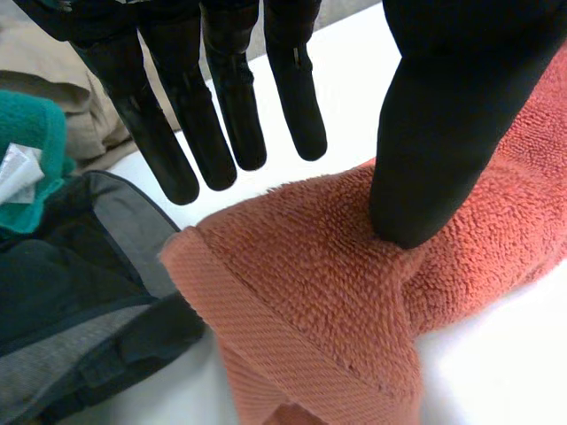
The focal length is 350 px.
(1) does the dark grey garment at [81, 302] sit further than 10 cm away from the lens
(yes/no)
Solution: Yes.
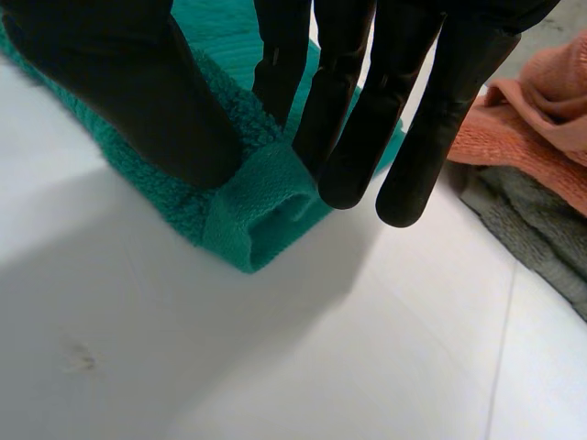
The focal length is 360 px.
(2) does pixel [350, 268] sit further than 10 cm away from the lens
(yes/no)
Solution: Yes.
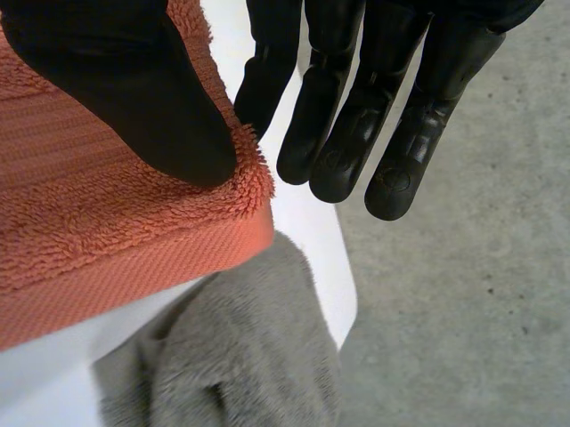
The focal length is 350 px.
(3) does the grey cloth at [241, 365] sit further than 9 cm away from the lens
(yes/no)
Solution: Yes.
